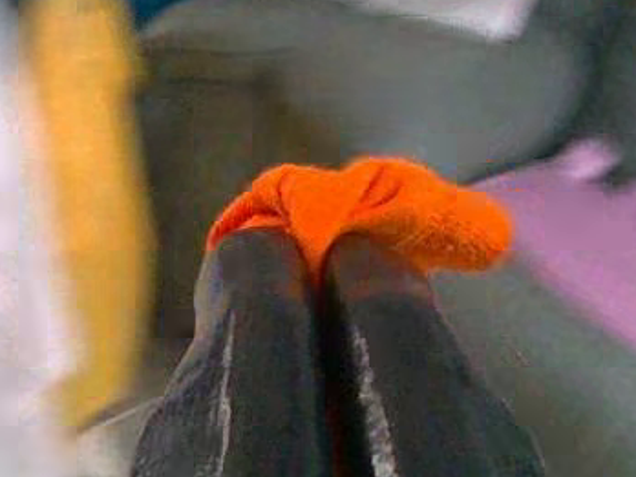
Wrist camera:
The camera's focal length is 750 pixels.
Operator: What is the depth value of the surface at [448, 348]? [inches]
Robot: 2.8 in
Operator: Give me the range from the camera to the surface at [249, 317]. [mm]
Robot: 71 mm
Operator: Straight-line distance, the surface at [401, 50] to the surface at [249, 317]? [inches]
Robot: 33.6 in
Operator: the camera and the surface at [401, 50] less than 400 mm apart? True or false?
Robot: false
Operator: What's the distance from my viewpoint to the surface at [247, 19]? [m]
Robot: 0.874 m
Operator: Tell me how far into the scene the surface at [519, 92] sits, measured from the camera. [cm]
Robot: 98.8 cm
